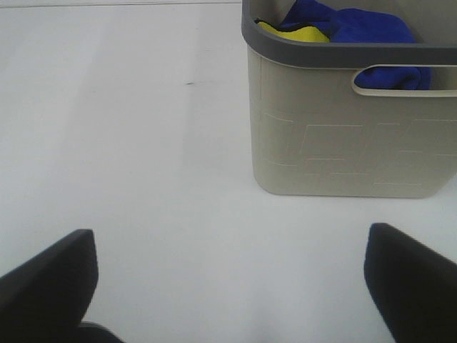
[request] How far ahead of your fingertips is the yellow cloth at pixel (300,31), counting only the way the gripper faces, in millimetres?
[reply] 402 mm along the approach axis.
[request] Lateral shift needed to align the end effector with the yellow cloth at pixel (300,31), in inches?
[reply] It comes to 4.1 in to the right.
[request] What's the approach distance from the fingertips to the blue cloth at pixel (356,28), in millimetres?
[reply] Still 375 mm.
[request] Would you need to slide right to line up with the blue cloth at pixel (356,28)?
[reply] yes
